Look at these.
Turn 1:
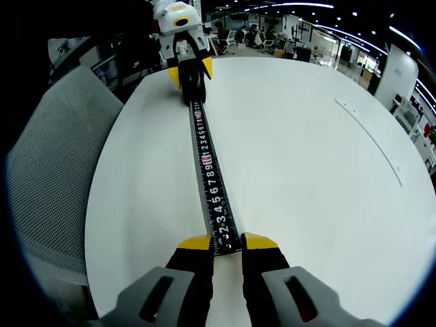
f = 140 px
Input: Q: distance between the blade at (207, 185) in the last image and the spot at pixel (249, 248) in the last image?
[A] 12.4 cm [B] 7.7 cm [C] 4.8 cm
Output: B
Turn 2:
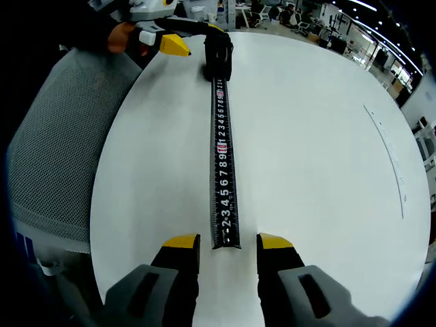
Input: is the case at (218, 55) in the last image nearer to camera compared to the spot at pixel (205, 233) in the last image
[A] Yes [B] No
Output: B
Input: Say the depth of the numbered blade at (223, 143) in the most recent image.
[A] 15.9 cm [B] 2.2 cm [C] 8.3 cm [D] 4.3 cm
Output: A
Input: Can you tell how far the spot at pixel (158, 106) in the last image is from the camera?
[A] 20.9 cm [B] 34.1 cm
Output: A
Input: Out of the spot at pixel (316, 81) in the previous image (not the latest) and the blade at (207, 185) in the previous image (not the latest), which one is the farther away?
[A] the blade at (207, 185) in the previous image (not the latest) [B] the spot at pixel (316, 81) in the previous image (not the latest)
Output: B
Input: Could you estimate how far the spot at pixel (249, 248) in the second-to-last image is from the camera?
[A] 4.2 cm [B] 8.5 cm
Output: B
